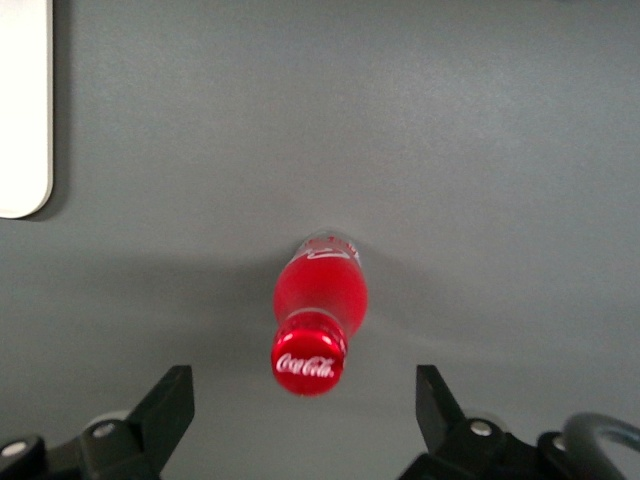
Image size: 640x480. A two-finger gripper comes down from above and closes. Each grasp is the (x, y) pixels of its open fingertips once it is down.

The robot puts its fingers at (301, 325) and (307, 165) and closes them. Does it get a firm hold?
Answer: No

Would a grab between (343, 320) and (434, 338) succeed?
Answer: No

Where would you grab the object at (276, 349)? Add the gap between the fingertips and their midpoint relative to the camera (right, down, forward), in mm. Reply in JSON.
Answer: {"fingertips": [[255, 322], [369, 339]], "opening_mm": 50, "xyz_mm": [-5, 39, 168]}

